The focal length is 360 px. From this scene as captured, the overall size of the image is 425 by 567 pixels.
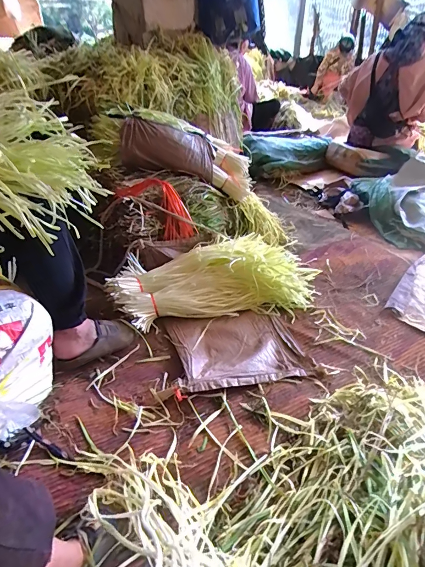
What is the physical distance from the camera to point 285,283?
1087 mm

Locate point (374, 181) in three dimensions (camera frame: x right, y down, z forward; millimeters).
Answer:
(844, -531, 1874)

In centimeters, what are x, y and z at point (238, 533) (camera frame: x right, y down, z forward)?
(4.4, 41.5, 59.9)

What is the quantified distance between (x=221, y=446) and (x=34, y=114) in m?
0.81

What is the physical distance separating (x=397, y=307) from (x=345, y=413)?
49.5 centimetres

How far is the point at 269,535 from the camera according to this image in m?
0.58

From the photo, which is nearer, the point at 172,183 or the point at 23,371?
the point at 23,371

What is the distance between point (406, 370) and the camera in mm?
936

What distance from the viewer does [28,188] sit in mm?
727

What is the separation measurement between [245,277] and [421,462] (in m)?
0.64

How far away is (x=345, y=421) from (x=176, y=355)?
1.431 feet

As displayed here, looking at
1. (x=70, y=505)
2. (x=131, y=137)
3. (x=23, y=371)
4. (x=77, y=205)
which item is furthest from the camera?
(x=131, y=137)

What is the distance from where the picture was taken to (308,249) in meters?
1.47

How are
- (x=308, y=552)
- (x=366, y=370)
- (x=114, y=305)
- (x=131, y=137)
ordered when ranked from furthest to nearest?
1. (x=131, y=137)
2. (x=114, y=305)
3. (x=366, y=370)
4. (x=308, y=552)

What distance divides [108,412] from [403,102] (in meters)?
2.28

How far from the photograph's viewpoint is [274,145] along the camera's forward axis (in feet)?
7.29

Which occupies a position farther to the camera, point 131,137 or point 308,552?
point 131,137

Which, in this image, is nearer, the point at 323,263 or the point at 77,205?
the point at 77,205

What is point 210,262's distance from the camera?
1.12 meters

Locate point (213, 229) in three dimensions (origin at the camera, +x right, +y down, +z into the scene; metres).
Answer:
(0.004, -0.190, 1.279)

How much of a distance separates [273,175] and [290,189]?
128 mm

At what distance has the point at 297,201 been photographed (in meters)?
1.98

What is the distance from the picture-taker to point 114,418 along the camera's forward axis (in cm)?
79.1
